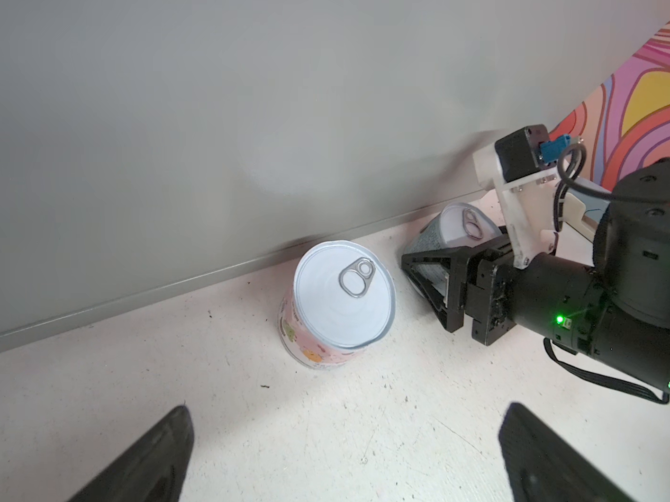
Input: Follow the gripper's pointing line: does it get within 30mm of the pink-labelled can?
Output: No
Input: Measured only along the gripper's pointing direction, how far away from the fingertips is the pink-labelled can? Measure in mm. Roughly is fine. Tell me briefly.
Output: It's 112mm.
